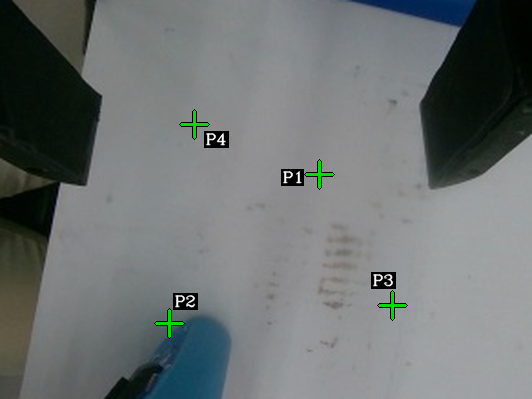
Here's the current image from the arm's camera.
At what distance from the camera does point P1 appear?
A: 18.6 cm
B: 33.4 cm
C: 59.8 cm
B
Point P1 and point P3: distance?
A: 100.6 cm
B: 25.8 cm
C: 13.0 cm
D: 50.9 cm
C
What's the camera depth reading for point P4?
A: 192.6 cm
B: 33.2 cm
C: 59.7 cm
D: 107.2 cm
B
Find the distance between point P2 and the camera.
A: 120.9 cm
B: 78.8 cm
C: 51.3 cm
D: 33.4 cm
D
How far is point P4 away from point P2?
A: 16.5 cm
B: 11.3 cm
A
